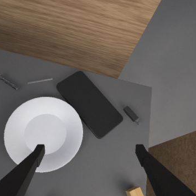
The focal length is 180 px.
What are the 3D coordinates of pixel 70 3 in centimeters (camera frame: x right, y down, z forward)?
(-10.2, -35.0, 66.9)

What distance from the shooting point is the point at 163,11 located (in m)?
1.763

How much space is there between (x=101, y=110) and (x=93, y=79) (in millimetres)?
87

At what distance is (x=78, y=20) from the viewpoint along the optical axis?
0.735 meters

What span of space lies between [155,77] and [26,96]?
1.203 metres

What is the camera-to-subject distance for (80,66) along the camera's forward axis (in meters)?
1.014

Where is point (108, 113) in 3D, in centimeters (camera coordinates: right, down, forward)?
(2.3, 3.5, 40.1)

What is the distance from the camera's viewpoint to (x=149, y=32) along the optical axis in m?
1.613

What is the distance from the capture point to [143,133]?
0.405 metres

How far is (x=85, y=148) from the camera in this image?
1.203 feet

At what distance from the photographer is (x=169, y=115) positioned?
1.297 m

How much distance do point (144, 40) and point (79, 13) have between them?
0.993 metres

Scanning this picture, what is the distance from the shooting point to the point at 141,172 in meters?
0.368
